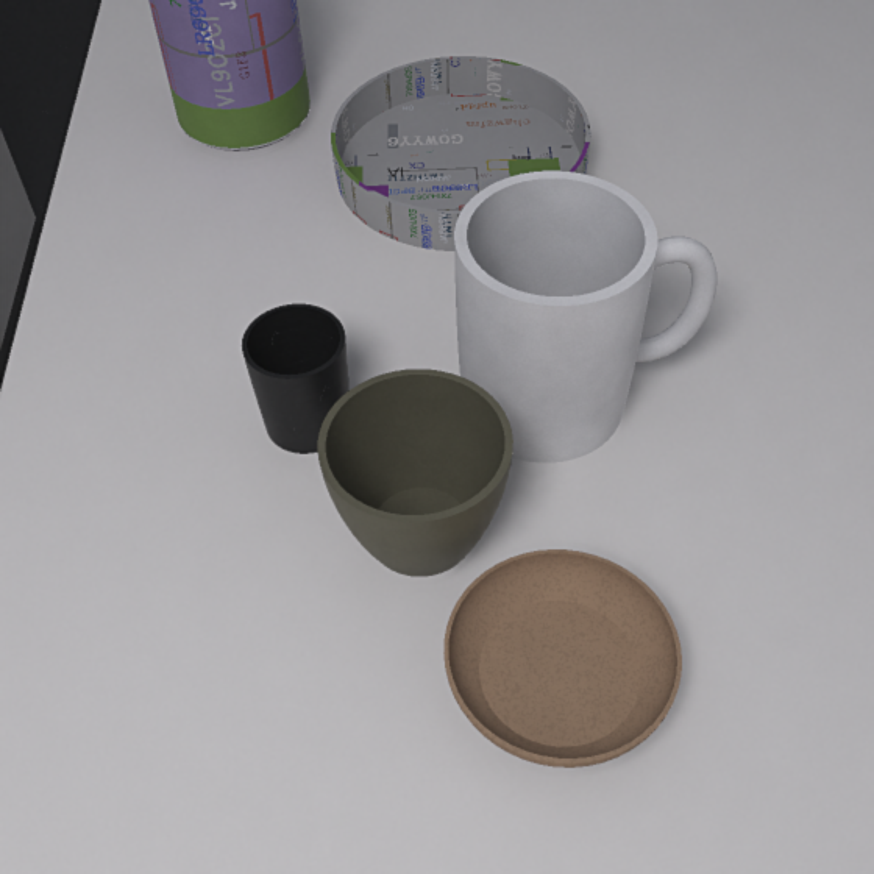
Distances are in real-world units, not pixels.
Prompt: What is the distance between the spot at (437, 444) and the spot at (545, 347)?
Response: ~6.4 cm

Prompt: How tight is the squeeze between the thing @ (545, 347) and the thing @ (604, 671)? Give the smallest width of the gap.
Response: ~5.5 cm

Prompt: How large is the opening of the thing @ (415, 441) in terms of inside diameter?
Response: ~6.5 cm

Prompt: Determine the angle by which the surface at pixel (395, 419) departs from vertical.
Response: ~11°

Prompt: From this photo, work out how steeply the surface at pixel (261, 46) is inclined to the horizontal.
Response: ~90°

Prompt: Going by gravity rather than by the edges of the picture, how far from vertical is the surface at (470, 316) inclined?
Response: ~1°

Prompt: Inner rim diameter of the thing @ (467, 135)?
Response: ~12.9 cm

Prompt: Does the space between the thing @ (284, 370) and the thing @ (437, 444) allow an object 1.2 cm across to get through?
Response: yes

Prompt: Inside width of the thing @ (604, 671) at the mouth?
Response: ~7.9 cm

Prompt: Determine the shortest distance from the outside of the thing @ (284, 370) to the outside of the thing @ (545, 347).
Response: ~4.5 cm

